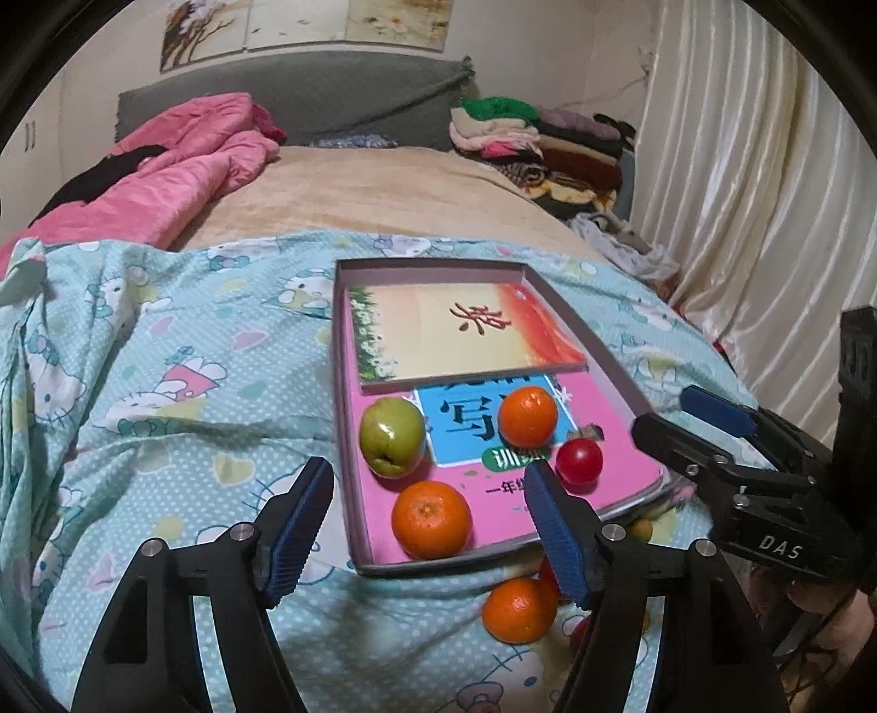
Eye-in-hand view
1. Which side of the photo, bottom or top, should a crop start from so that the yellow-and-orange book disappears before the red tomato @ [578, 461]? Answer in JSON.
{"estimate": "top"}
2. If you widened the canvas to add room next to the green apple on the side away from the pink workbook, which edge would you extend, left or right? Answer in JSON.
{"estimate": "left"}
3. Suppose the red tomato @ [578, 461] is dragged straight away from the green apple. Which way does it move in the camera's view, left or right? Answer in JSON.
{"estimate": "right"}
4. From the camera's view, does putting your hand on the left side of the pink workbook and pushing move the pink workbook toward the orange @ [431, 519]? Answer in JSON.
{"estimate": "no"}
5. If the two were slid sideways, each keeping its distance from the camera, until they overlapped in the picture, which of the green apple or the yellow-and-orange book would be partly hidden? Answer in JSON.
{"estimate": "the yellow-and-orange book"}
